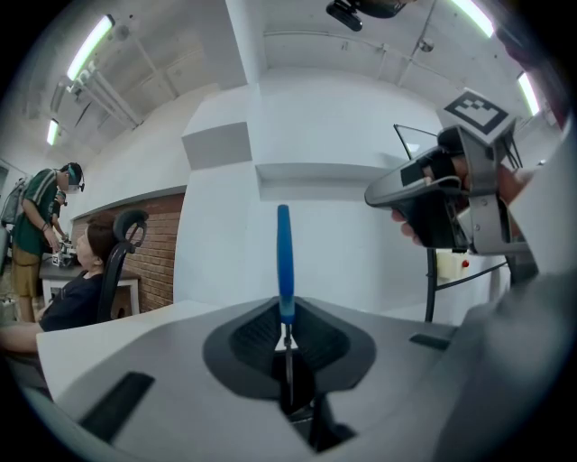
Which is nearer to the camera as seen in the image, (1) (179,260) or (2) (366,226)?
(1) (179,260)

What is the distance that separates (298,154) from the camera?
2.257 feet

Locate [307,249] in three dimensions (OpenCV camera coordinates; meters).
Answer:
(0.105, 0.103, 0.729)

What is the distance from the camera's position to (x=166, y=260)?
2.507 ft

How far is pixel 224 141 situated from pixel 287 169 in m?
0.37

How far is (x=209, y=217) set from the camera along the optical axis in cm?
60.0

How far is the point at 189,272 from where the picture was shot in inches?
21.44

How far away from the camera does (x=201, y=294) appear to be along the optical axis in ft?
1.70

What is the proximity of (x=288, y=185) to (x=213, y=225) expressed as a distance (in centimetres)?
49.1

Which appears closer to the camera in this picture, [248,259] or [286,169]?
[248,259]

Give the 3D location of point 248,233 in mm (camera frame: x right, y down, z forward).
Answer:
(-179, 12, 590)

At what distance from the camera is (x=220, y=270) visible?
1.774 ft

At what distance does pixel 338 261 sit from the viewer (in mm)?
706

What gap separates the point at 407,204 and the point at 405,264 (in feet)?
2.79

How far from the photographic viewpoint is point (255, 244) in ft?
2.22

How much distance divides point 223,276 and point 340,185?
32.45 inches
